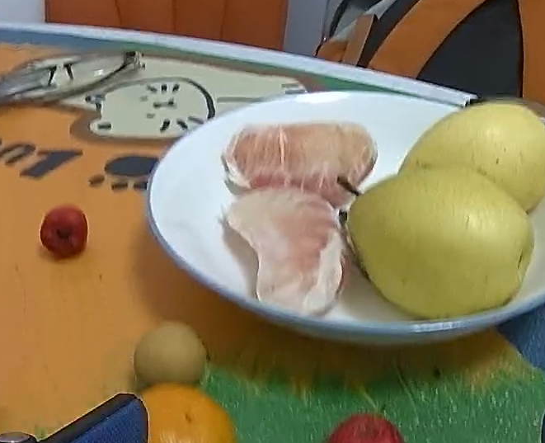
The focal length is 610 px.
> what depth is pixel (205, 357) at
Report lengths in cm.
Approximately 21.8 centimeters.
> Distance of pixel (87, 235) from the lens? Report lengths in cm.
Roughly 31.2 centimeters from the viewpoint.
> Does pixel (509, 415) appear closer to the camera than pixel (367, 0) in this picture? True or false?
true
